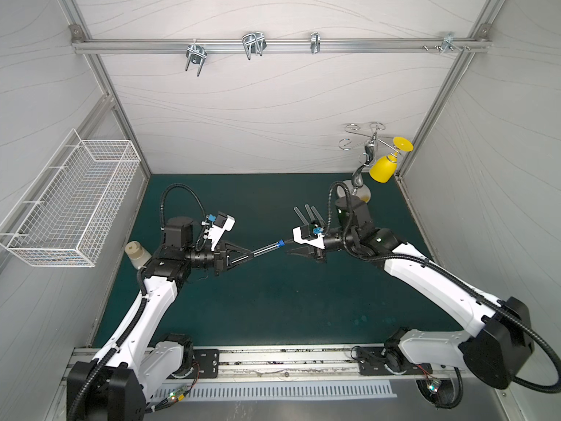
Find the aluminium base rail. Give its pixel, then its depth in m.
(240, 366), 0.759 m
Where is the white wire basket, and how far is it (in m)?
(57, 219), 0.677 m
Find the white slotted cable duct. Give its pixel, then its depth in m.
(168, 392), 0.699 m
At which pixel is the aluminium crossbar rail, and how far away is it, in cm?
(77, 45), 77.8 cm
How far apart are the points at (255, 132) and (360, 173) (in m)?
0.459
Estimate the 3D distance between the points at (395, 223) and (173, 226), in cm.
88.8
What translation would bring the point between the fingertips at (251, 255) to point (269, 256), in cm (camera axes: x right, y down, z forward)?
4.6, 0.4, 0.4
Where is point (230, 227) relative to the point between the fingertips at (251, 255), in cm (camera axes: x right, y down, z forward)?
-5.2, -7.7, -3.6
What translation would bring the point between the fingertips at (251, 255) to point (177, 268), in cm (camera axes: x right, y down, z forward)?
-15.3, 0.1, -12.3
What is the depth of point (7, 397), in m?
0.571
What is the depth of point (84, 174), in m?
0.782
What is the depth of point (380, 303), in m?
0.865
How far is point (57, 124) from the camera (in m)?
0.722
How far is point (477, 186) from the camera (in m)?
0.845
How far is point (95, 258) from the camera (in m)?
0.606
